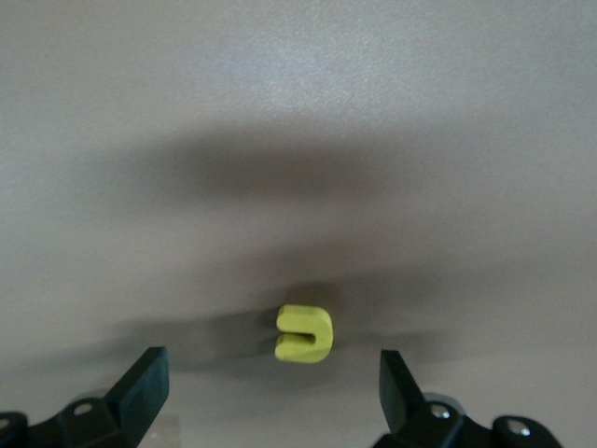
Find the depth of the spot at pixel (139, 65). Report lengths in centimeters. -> Looks like 13.5 centimetres.
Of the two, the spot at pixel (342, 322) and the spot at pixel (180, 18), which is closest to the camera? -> The spot at pixel (180, 18) is closest.
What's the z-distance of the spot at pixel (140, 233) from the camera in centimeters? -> About 15.2 centimetres from the camera.
